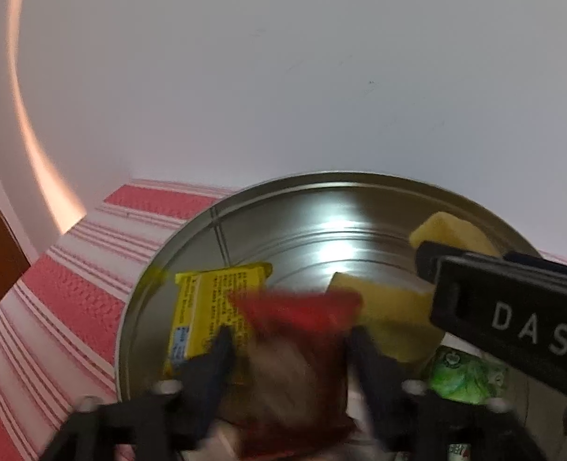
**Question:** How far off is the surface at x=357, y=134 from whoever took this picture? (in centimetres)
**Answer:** 28.3 cm

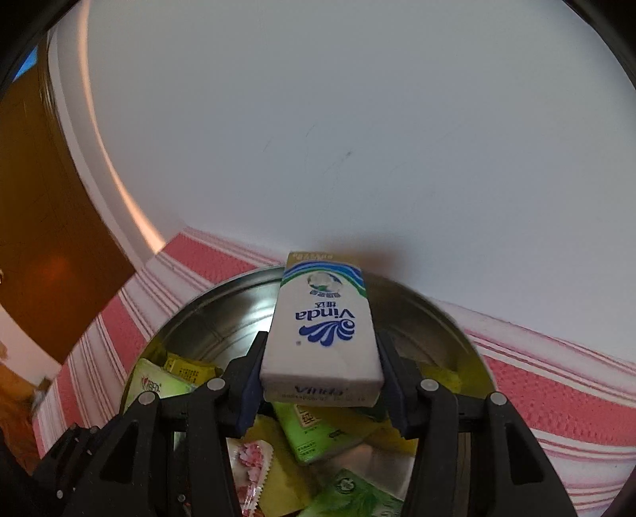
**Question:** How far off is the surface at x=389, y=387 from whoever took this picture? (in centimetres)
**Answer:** 8.8 cm

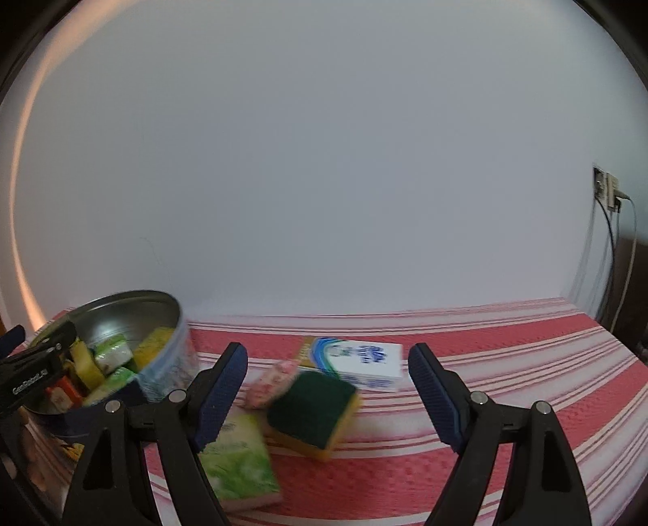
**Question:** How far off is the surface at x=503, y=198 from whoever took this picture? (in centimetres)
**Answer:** 29.8 cm

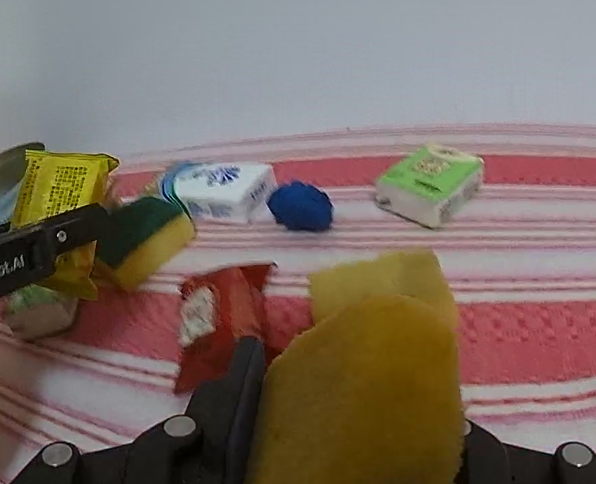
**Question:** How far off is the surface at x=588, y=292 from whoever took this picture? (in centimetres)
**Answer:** 19.7 cm

